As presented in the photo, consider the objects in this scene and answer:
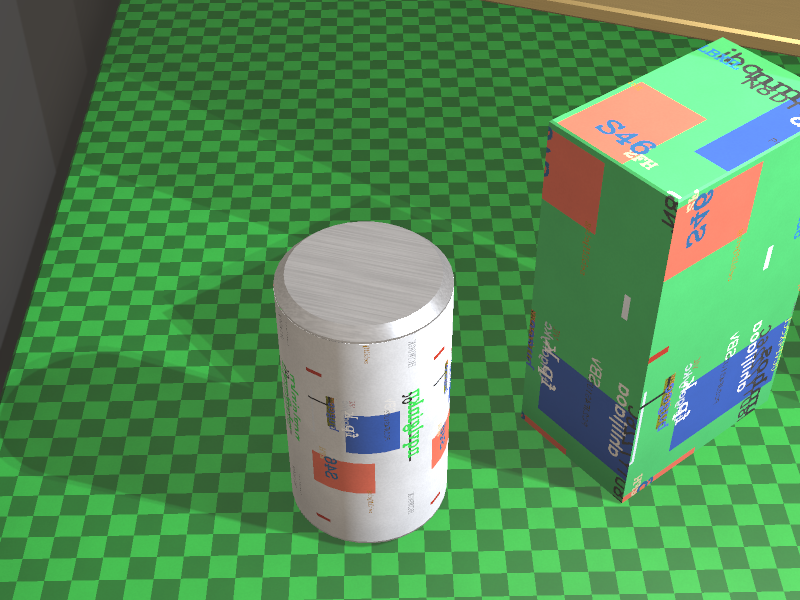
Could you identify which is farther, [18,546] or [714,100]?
[18,546]

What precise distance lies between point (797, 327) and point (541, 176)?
0.554ft

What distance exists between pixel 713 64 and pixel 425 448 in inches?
7.33

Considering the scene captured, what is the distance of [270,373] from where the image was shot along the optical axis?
582mm

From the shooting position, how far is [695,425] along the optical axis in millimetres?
529

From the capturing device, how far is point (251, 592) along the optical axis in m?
0.491

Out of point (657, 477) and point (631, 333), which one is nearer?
point (631, 333)

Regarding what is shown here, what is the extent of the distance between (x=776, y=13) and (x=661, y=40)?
0.078 m

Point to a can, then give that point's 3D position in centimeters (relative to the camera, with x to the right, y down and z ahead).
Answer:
(366, 377), at (-1.2, 2.8, 43.9)

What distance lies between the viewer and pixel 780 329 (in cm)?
53.2

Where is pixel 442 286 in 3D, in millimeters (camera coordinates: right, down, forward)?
(15, -5, 444)

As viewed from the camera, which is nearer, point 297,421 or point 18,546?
point 297,421

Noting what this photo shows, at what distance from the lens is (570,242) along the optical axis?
1.554 feet

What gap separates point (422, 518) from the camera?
50.7cm

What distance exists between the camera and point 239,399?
56.9 centimetres

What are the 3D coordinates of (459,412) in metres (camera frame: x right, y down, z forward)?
(0.027, 0.051, 0.563)

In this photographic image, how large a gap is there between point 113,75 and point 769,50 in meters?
0.417

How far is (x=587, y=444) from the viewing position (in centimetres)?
52.5
